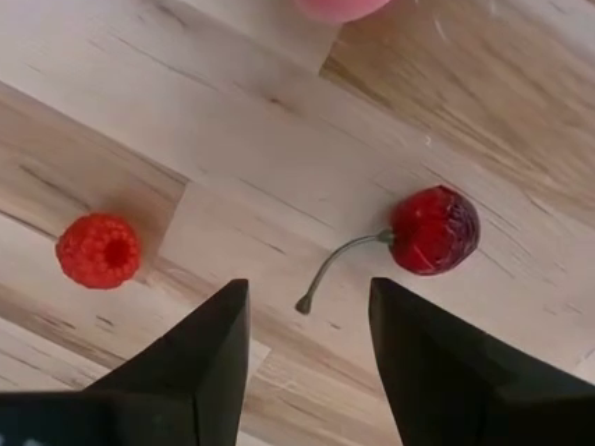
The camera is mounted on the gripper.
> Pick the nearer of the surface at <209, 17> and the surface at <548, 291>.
Weighing the surface at <209, 17> against the surface at <548, 291> for camera distance, the nearer is the surface at <209, 17>.
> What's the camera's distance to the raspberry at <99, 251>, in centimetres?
The raspberry at <99, 251> lies at roughly 12.6cm from the camera.
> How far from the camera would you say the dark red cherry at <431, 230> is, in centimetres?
The dark red cherry at <431, 230> has a depth from the camera of 12.0cm.
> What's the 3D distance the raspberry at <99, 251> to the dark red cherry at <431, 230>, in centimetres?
The Euclidean distance from the raspberry at <99, 251> to the dark red cherry at <431, 230> measures 9.2cm.
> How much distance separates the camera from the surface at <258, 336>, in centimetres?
The surface at <258, 336> lies at roughly 15.8cm from the camera.
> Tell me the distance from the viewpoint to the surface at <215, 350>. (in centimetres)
The camera sees the surface at <215, 350> at a depth of 6.9cm.
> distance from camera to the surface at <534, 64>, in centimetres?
The distance from the camera to the surface at <534, 64> is 11.5cm.
